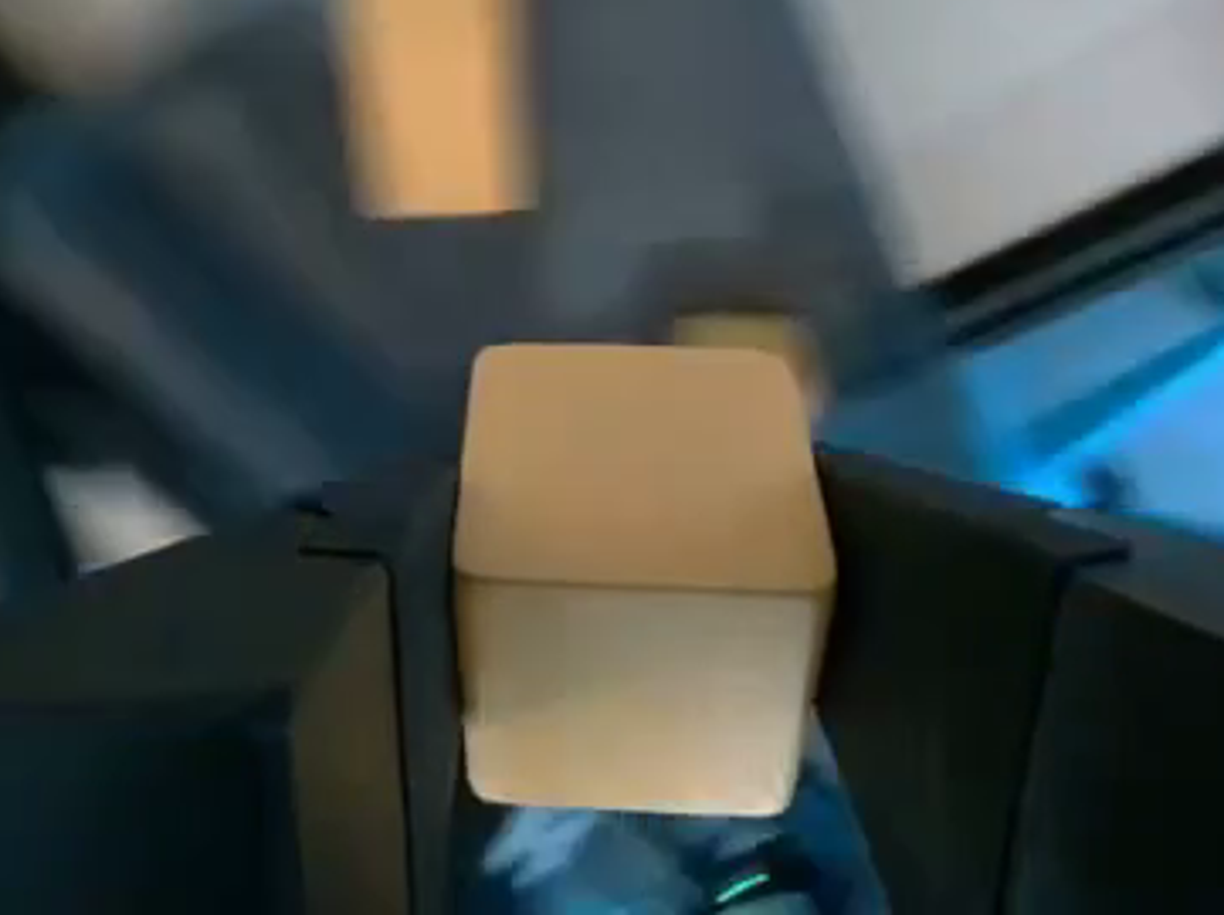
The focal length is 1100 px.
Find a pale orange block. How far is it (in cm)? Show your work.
Pixel: (639, 540)
Edge pixels: (645, 347), (645, 811)
Apparent size = 811 - 347 = 464 px
Actual size ≈ 4.3 cm
Distance from the camera = focal length × actual size / apparent size = 1100 × 4.3 / 464 = 10.2 cm
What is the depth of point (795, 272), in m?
0.315
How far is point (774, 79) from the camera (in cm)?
27.7
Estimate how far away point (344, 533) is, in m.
0.074
